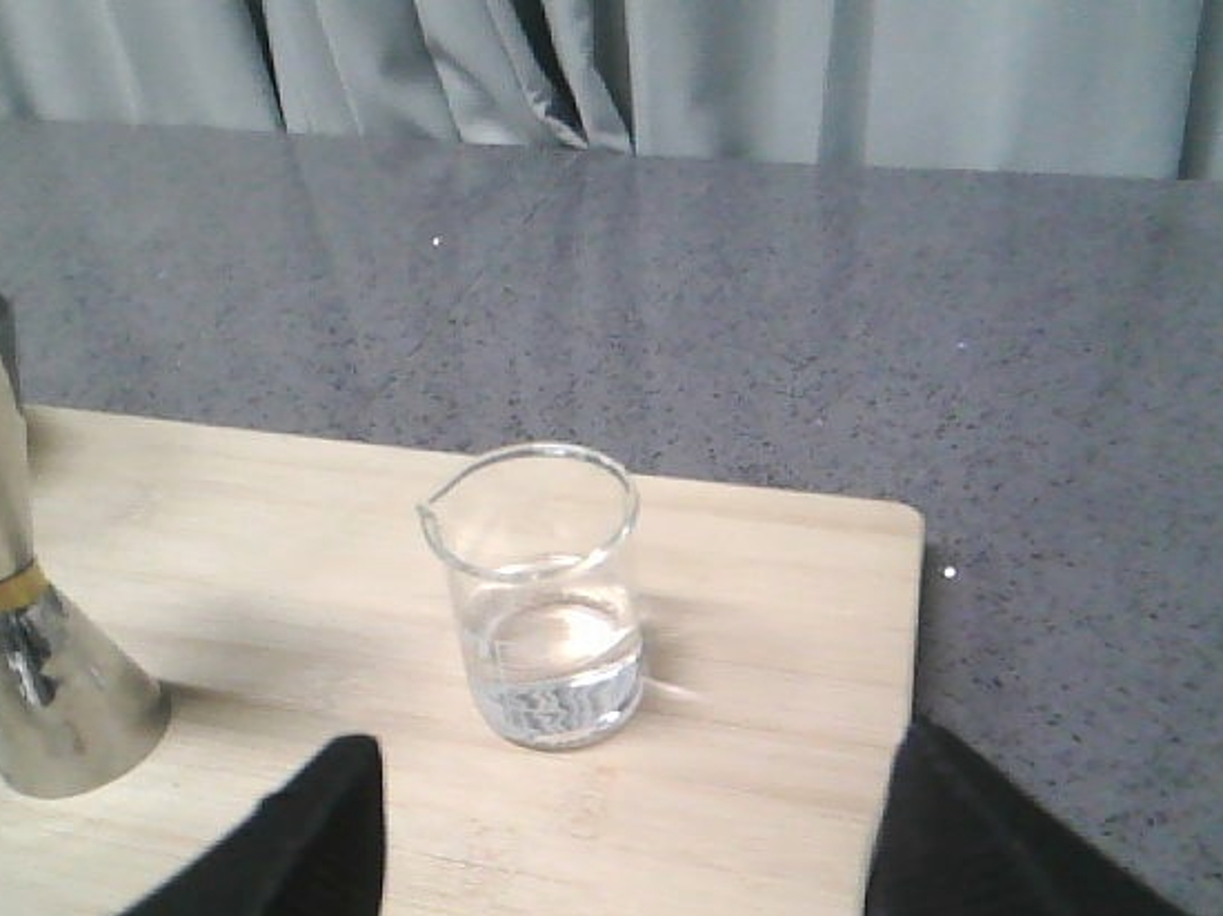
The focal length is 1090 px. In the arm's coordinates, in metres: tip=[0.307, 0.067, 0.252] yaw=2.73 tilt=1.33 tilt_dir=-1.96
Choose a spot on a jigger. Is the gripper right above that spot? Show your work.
Jigger: pixel (76, 710)
Where the gripper would land: below the picture
Offset right in the picture ~ -0.142 m
Offset up in the picture ~ 0.109 m
Picture right, in the arm's axes = (cos(yaw), sin(yaw)) = (cos(2.73), sin(2.73)) = (-0.916, 0.400)
Picture up, in the arm's axes = (-sin(yaw), cos(yaw)) = (-0.400, -0.916)
Move = offset right * picture right + offset up * picture up = -0.142 * (-0.916, 0.400) + 0.109 * (-0.400, -0.916) = (0.086, -0.157) m
Goal = tip + move = (0.307, 0.067) + (0.086, -0.157) = (0.393, -0.090) m
Distance to move = sqrt(0.086**2 + (-0.157)**2) = 0.179 m
Lined up (within 0.02 m)? 0.179 >= 0.02, so no
